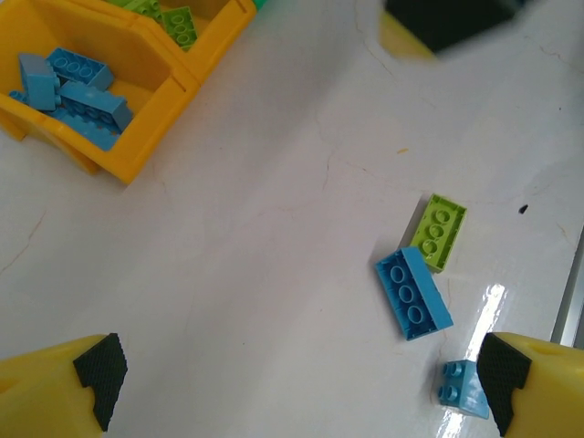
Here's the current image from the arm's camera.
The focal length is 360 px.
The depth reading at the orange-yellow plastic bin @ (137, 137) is 308 millimetres.
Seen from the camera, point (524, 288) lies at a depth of 293 millimetres.
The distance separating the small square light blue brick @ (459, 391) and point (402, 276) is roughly 85 millimetres.
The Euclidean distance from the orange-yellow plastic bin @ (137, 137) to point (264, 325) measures 192 millimetres.
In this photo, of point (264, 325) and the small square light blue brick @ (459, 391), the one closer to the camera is the small square light blue brick @ (459, 391).
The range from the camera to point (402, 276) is 279 millimetres.
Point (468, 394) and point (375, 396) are 63 millimetres apart.
